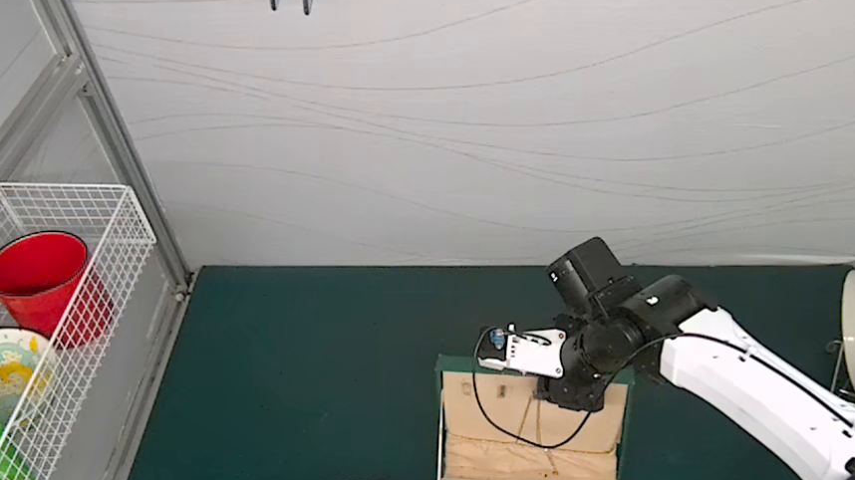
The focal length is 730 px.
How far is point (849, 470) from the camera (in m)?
0.504
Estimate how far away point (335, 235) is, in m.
1.204
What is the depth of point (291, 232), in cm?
119.6
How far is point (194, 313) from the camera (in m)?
1.199
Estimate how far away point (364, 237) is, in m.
1.207
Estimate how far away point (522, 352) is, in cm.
77.4
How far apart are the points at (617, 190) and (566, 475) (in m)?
0.503
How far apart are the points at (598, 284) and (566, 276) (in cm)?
3.7
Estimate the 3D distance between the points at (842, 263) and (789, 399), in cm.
83.7
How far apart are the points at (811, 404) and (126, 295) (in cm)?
66.7
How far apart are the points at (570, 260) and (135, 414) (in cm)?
77.2
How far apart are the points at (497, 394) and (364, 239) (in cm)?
47.1
